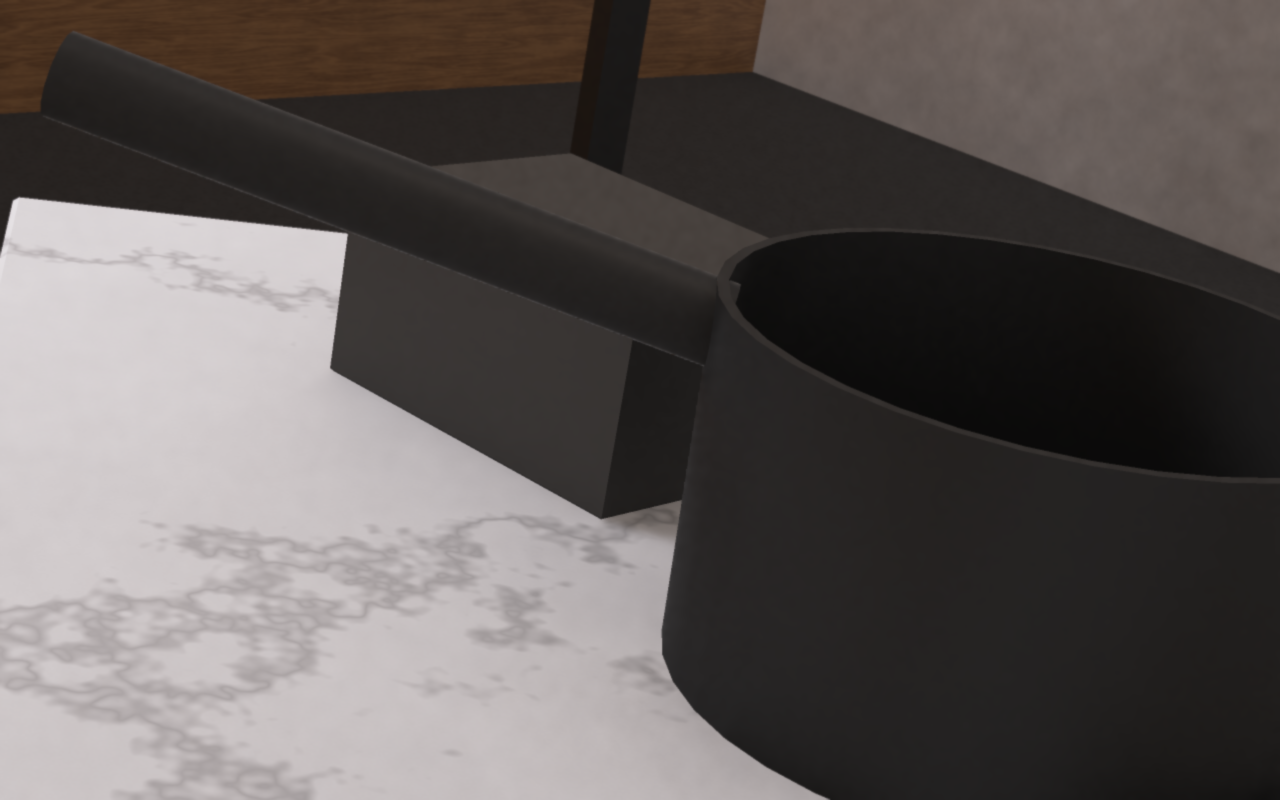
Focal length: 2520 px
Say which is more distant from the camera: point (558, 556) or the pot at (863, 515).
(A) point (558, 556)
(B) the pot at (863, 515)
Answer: (A) point (558, 556)
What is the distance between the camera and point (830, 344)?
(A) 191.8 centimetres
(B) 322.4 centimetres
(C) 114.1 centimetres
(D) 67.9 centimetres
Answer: (D) 67.9 centimetres
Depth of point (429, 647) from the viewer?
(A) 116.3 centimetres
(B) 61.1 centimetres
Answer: (B) 61.1 centimetres
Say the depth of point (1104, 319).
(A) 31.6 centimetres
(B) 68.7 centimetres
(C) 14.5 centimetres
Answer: (B) 68.7 centimetres
